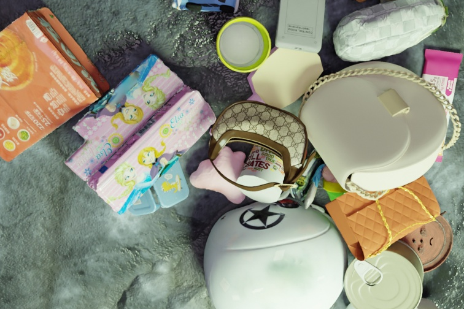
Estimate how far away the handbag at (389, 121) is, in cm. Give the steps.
Opposite edges: (325, 163), (439, 90)
True size ~ 22.0 cm
Apparent size = sqrt((439 - 325)**2 + (163 - 90)**2) = 135 px
Focal length ~ 560 px
Distance = focal length * true size / apparent size = 560 * 22.0 / 135 = 91.3 cm
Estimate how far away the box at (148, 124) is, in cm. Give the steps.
Opposite edges: (82, 180), (183, 83)
True size ~ 22.2 cm
Apparent size = sqrt((183 - 82)**2 + (180 - 83)**2) = 140 px
Distance = focal length * true size / apparent size = 560 * 22.2 / 140 = 88.8 cm
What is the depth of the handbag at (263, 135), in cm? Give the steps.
Opposite edges: (208, 145), (309, 146)
True size ~ 15.9 cm
Apparent size = sqrt((309 - 208)**2 + (146 - 145)**2) = 101 px
Distance = focal length * true size / apparent size = 560 * 15.9 / 101 = 88.2 cm
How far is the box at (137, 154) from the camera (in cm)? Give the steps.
Opposite edges: (188, 103), (103, 200)
True size ~ 21.7 cm
Apparent size = sqrt((188 - 103)**2 + (200 - 103)**2) = 129 px
Distance = focal length * true size / apparent size = 560 * 21.7 / 129 = 94.2 cm
